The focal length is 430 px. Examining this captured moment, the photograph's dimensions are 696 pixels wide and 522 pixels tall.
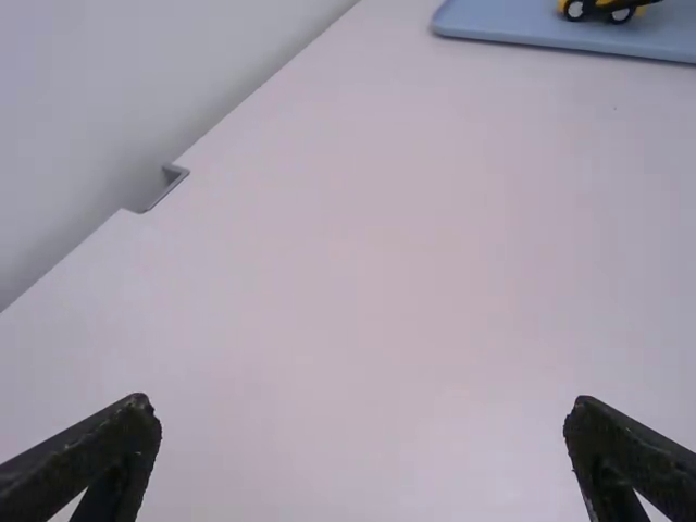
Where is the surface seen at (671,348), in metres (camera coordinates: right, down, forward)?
(0.188, 0.050, 0.251)

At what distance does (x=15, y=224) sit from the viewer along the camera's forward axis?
13.36 inches

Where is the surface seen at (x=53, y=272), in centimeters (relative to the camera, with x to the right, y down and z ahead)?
(-25.3, 0.6, 35.0)

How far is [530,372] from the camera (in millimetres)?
252

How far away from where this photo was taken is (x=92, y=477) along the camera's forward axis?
7.4 cm

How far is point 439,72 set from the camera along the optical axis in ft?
1.563

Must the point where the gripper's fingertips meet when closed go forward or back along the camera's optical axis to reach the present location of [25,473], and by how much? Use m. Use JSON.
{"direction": "back", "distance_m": 0.035}

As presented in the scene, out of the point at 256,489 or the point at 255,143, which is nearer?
the point at 256,489

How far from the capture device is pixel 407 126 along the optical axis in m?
0.419

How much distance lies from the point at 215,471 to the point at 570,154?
36.4cm

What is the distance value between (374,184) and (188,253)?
0.166 meters

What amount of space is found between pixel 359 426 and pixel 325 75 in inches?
16.16

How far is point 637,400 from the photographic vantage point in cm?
23.5

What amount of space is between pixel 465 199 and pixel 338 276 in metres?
0.124

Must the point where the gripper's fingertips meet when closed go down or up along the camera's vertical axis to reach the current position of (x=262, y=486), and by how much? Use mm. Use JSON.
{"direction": "down", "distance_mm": 85}

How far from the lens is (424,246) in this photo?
321 millimetres

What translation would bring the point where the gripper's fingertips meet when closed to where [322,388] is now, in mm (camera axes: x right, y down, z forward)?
(-22, 41, 165)

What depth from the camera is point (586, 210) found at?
1.069ft

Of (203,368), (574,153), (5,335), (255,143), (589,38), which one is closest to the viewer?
(203,368)

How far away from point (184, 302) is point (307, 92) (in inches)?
11.39

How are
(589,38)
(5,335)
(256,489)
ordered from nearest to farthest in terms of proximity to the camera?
1. (256,489)
2. (5,335)
3. (589,38)

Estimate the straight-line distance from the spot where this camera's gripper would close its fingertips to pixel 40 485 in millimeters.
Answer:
57

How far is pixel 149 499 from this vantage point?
23.0 centimetres

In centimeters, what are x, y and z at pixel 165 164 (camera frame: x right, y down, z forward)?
(-19.2, -10.1, 42.4)

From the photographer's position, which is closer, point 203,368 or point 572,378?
point 572,378

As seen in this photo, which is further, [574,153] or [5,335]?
[574,153]

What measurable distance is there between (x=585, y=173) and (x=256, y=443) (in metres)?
0.324
